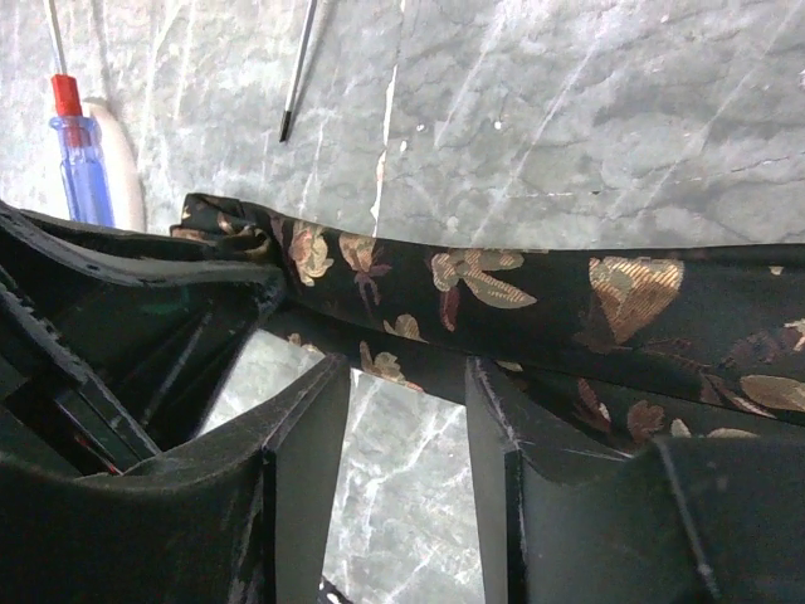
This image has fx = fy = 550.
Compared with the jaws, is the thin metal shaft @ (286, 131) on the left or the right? left
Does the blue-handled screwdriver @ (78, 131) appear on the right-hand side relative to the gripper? No.
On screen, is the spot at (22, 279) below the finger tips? No.
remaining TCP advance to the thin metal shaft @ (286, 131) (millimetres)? 107
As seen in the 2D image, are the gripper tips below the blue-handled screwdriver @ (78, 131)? Yes.
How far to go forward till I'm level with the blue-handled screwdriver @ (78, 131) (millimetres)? 178
